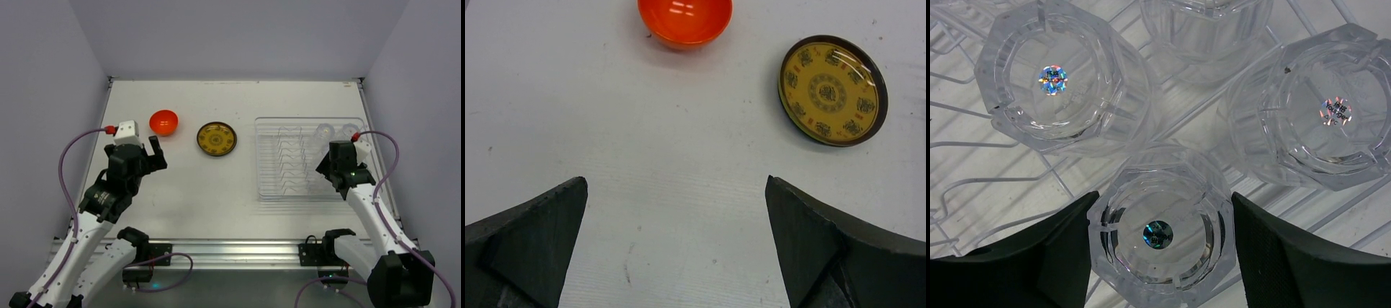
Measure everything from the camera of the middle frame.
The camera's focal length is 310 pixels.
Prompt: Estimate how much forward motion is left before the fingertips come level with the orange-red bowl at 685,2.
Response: 318 mm

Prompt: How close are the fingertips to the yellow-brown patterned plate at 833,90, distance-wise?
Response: 335 mm

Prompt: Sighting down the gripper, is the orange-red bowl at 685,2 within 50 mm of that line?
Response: Yes

